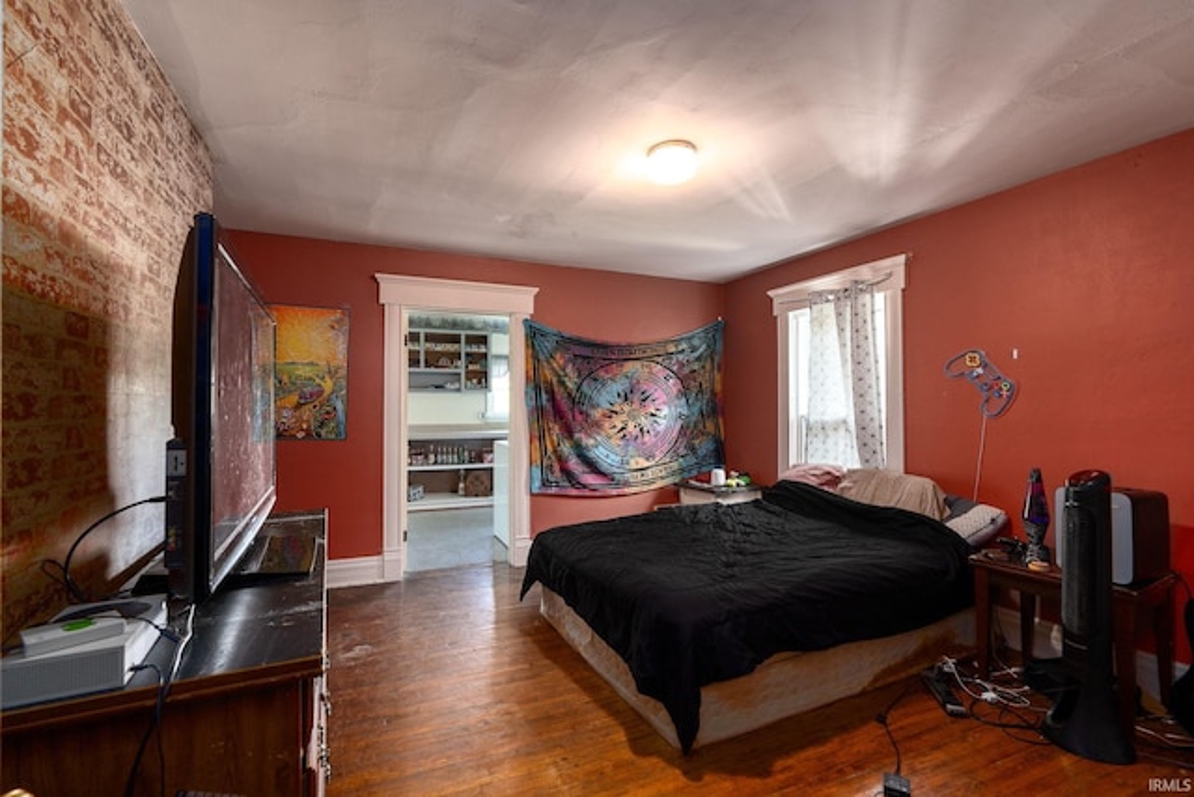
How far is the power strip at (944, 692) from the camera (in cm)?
232.4
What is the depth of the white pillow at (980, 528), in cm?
285.5
